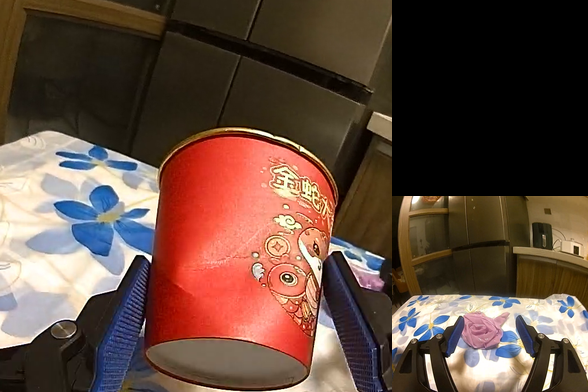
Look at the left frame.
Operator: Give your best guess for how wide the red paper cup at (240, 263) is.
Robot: around 0.06 metres
